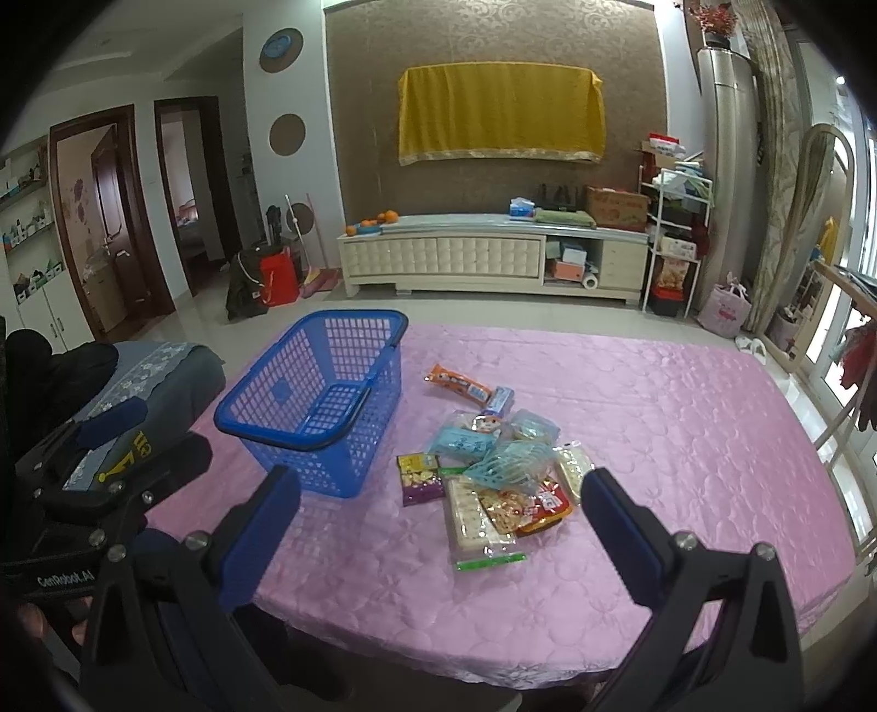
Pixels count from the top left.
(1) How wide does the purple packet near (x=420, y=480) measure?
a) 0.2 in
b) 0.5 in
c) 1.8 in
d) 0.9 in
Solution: c
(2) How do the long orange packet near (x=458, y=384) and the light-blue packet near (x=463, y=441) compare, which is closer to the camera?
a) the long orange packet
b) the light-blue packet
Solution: b
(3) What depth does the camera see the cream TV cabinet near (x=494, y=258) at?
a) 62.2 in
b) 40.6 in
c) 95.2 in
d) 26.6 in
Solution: a
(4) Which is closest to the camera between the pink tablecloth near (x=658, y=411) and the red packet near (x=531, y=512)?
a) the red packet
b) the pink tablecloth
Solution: a
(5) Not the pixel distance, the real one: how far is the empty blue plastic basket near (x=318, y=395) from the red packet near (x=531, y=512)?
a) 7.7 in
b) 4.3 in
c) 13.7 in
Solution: c
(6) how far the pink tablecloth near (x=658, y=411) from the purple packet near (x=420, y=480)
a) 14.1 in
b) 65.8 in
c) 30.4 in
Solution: a
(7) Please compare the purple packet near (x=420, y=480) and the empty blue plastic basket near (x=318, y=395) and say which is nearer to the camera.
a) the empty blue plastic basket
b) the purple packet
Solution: b
